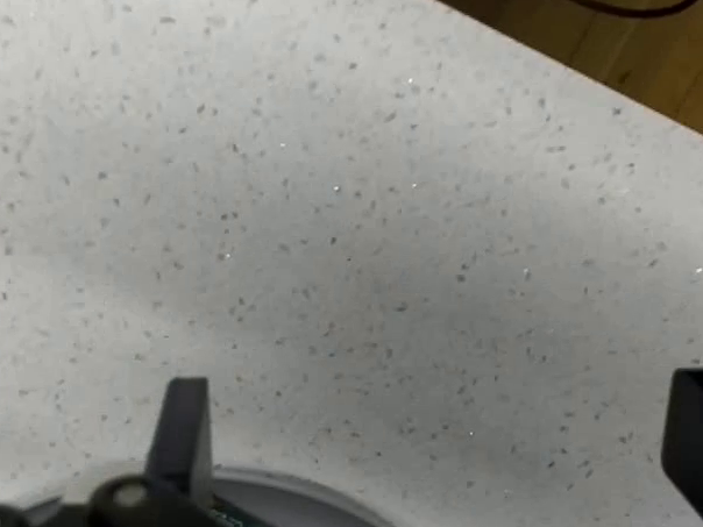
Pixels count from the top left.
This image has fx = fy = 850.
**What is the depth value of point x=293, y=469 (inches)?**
About 12.8 in.

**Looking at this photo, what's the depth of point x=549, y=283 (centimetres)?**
Looks like 31.6 cm.

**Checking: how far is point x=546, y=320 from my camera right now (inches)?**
It's roughly 12.6 in from the lens.

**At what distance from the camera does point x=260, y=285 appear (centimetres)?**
The camera is 29.9 cm from point x=260, y=285.

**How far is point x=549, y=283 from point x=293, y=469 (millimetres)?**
That's roughly 119 mm.

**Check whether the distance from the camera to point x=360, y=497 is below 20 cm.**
No.

